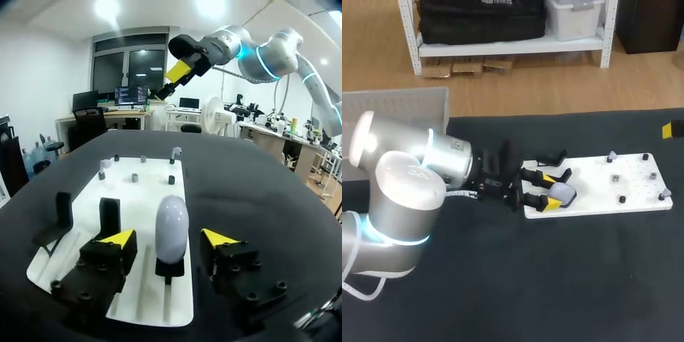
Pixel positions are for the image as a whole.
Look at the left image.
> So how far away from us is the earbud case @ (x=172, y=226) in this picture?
Approximately 9.1 centimeters.
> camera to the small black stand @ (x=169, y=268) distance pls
Around 9.0 centimeters.
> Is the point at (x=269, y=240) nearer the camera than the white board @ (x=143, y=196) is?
Yes.
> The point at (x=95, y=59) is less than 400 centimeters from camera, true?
Yes.
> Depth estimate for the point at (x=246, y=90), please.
Estimated at 231.7 centimeters.
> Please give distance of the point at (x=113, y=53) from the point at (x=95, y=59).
~45.5 centimeters
